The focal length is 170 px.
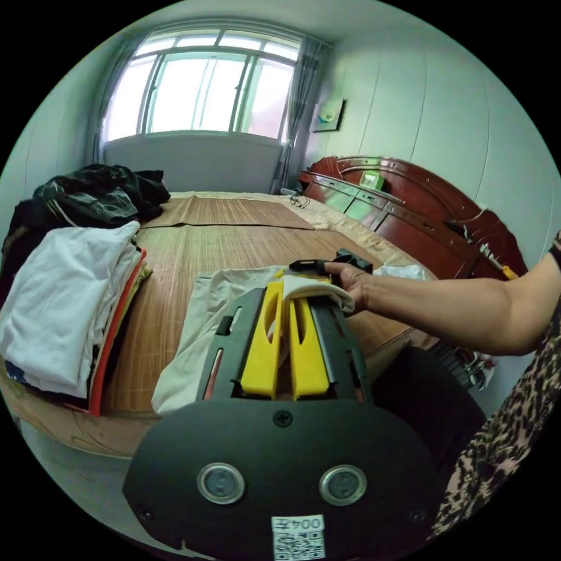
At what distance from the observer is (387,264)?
0.88m

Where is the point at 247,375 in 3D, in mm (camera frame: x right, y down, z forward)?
(-14, 39, 63)

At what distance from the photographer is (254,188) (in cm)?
235.7

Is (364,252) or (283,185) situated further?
(283,185)

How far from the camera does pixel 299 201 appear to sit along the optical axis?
1.71 m

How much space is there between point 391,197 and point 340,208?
512 millimetres

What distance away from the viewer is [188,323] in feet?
1.08

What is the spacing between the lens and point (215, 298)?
39.3cm

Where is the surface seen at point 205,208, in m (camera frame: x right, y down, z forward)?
(-0.537, -0.516, 1.076)

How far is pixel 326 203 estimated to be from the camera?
5.291 feet

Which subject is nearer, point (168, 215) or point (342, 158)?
point (168, 215)

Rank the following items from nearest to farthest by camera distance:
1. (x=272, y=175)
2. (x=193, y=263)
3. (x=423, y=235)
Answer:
(x=193, y=263) < (x=423, y=235) < (x=272, y=175)

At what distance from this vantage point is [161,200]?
94.3cm

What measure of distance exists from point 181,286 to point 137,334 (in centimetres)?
18.3

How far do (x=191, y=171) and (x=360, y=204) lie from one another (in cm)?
214.6

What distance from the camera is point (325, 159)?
6.006 ft

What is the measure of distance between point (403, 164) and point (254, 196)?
1450 millimetres

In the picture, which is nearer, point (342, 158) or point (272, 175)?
point (342, 158)

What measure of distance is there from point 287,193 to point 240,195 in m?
0.76

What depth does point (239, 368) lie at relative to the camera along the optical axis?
0.215 ft

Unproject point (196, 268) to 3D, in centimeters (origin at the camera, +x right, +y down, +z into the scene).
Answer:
(-28.1, -4.2, 52.2)

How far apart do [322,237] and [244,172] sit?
1.93 meters

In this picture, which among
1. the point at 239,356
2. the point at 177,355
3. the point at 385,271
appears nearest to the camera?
the point at 239,356
